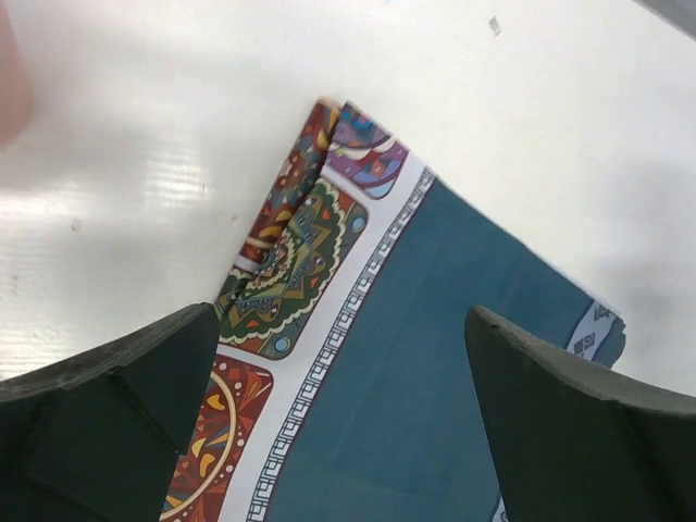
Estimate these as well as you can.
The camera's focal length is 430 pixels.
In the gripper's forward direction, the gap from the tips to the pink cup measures eight centimetres.
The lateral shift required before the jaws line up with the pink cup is thirteen centimetres left.
